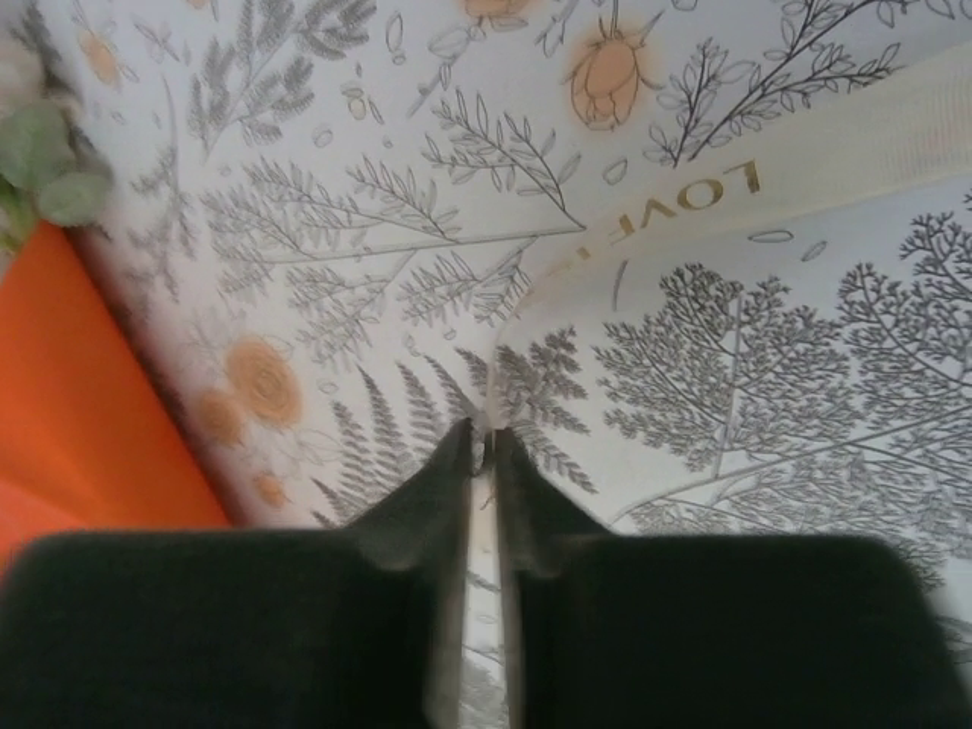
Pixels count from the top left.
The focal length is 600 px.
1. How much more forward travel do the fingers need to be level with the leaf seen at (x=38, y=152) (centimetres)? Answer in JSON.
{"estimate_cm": 12.2}
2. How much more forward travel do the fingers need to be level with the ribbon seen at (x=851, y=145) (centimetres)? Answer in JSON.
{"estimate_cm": 3.1}
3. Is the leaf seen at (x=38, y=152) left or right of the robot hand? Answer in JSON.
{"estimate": "left"}
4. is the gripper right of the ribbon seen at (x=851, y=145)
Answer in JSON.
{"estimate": false}
